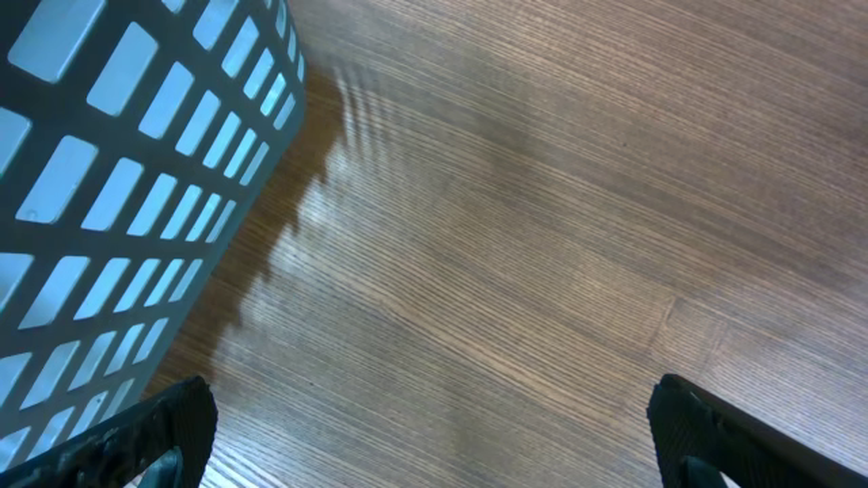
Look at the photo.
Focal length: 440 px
The forward offset of the grey plastic lattice basket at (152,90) from the gripper's fingertips along the gripper's axis is eight centimetres.
In this image, the grey plastic lattice basket sits on the gripper's left.
Aiming the end effector at the grey plastic lattice basket requires, in the camera image, a move up.
